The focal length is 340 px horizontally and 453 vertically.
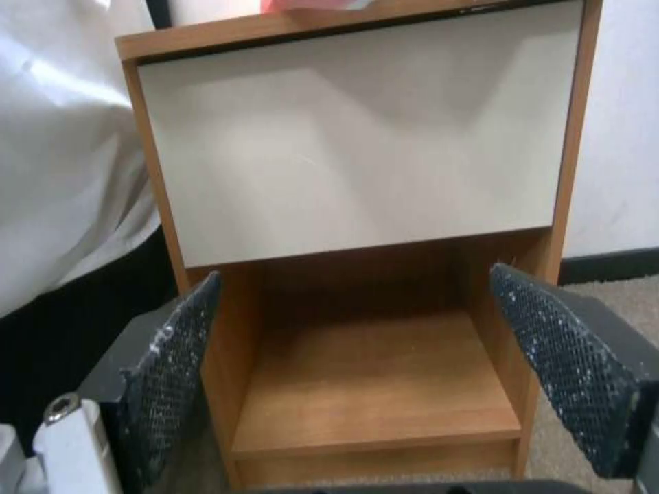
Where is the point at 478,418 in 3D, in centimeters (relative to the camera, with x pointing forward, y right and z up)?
(45.6, 20.5, -17.1)

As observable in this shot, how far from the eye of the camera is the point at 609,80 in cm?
58.8

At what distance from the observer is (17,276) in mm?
234

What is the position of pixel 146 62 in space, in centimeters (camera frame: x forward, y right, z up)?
(28.2, -15.4, 12.1)

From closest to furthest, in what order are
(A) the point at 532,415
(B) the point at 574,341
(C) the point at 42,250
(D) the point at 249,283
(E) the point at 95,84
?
(B) the point at 574,341, (C) the point at 42,250, (E) the point at 95,84, (A) the point at 532,415, (D) the point at 249,283

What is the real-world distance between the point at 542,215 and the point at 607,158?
1.521 feet

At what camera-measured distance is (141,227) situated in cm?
38.0

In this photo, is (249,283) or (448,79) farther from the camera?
(249,283)

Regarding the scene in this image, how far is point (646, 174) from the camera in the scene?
2.126 feet

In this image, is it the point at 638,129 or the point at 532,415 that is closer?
the point at 532,415

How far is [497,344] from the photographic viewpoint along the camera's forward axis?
0.491 m

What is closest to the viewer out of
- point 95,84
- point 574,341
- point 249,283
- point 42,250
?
point 574,341

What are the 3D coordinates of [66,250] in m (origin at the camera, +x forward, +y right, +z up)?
(0.276, -0.217, 0.000)

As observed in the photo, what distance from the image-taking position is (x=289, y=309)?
660 millimetres

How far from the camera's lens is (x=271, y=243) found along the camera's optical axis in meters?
0.345

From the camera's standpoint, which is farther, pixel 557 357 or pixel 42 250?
pixel 42 250

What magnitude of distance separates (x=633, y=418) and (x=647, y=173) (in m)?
0.816

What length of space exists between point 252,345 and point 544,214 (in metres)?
0.432

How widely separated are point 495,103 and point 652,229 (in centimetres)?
66.1

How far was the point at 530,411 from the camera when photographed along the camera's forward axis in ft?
1.373

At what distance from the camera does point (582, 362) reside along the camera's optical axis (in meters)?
0.082

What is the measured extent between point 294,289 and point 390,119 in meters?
0.440

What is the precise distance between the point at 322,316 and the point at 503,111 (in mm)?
423
